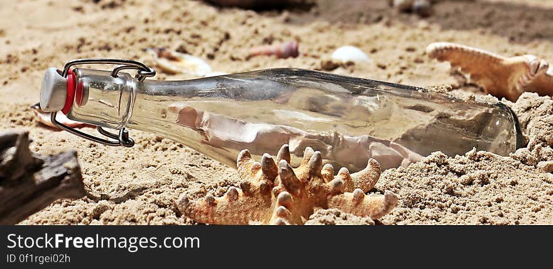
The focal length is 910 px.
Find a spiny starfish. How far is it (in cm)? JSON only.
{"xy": [290, 192], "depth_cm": 44.2}
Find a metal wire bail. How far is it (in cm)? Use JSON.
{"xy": [114, 72], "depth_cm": 47.8}
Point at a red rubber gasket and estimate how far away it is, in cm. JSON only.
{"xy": [70, 92], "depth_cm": 46.3}
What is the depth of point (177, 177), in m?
0.507
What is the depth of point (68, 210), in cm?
46.1
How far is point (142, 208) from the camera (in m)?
0.465
